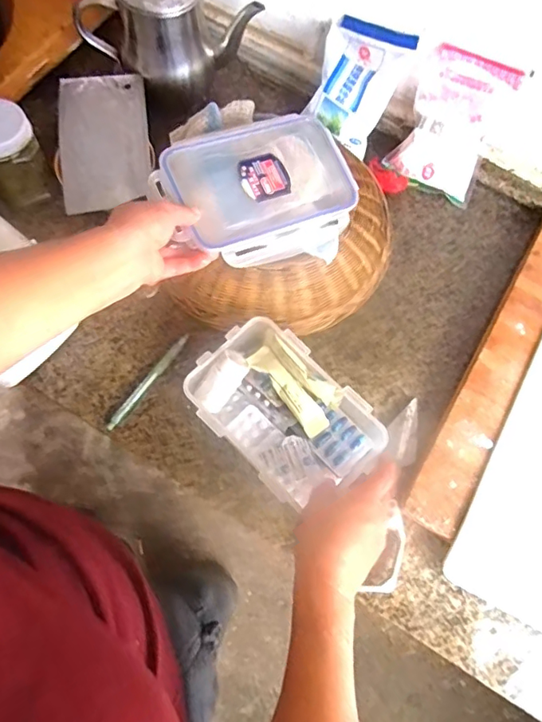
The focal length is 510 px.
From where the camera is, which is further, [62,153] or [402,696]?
[402,696]

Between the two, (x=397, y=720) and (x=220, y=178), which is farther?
(x=397, y=720)

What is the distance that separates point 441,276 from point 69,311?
0.450 m

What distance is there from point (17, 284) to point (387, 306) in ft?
1.377

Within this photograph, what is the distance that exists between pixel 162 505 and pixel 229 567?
8.66 inches

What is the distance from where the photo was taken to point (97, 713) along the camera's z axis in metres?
0.166

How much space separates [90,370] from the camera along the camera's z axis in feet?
1.860

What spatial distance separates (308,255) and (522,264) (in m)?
0.280

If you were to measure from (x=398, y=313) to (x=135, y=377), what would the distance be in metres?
0.320

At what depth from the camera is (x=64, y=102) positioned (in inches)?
24.77

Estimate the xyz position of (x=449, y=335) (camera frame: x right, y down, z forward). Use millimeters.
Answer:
(215, -30, 609)

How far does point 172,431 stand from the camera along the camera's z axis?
553 millimetres

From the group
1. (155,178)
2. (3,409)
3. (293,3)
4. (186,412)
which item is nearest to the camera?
(155,178)

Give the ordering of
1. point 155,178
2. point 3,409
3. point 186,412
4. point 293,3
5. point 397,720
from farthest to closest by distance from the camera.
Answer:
point 3,409 > point 397,720 > point 293,3 > point 186,412 > point 155,178

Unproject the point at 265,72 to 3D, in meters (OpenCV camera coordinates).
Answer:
(-0.009, -0.426, 0.750)

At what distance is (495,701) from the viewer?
3.715ft

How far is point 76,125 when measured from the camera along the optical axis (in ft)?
2.011

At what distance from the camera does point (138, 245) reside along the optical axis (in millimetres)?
404

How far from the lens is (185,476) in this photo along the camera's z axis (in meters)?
0.541

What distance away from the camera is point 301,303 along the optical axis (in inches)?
22.23

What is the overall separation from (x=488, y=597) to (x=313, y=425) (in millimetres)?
247

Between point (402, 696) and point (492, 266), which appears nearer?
point (492, 266)

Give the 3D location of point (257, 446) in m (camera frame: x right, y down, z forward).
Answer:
(-0.015, 0.090, 0.532)
